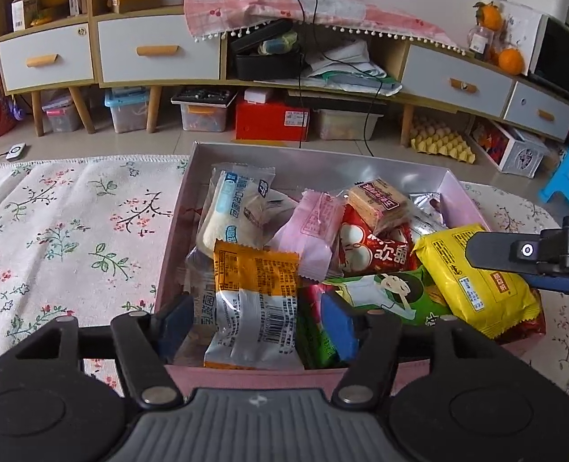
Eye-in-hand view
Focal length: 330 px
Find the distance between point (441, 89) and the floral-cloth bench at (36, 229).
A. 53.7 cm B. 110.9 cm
B
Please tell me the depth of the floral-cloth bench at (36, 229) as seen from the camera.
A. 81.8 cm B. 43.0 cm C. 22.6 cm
C
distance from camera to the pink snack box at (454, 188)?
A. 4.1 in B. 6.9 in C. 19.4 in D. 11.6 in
D
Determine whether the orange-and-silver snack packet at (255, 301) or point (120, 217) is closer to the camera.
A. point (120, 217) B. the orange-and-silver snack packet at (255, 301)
B
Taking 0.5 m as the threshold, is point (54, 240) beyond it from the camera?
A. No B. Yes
A
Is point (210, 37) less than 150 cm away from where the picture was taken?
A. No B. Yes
B
